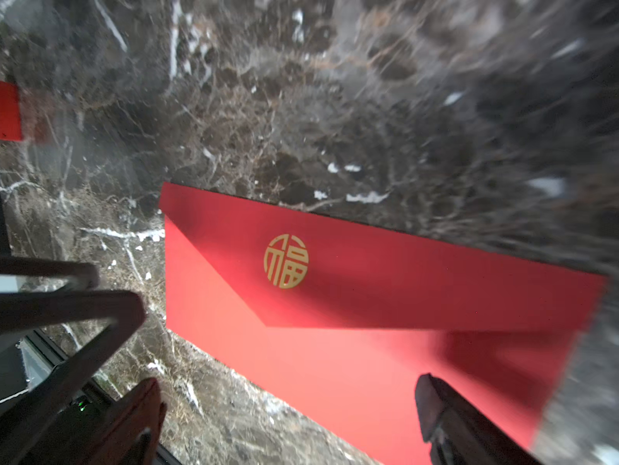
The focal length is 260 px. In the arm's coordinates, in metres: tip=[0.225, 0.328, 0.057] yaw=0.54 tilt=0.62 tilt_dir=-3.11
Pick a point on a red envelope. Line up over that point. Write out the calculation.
Red envelope: at (345, 373)
Spot straight below the gripper: (336, 333)
Gap right in the image: about 0.006 m
Gap up in the image: about -0.020 m
Image right, in the arm's axes = (cos(yaw), sin(yaw)) = (cos(0.54), sin(0.54)) = (0.858, 0.514)
Image up, in the arm's axes = (-sin(yaw), cos(yaw)) = (-0.514, 0.858)
Move = gap right * image right + gap up * image up = 0.006 * (0.858, 0.514) + (-0.020) * (-0.514, 0.858) = (0.015, -0.014) m
New position = tip + move = (0.225, 0.328) + (0.015, -0.014) = (0.240, 0.314) m
Length of the move = sqrt(0.015^2 + (-0.014)^2) = 0.021 m
Lined up already (within 0.02 m)? 0.021 >= 0.02, so no
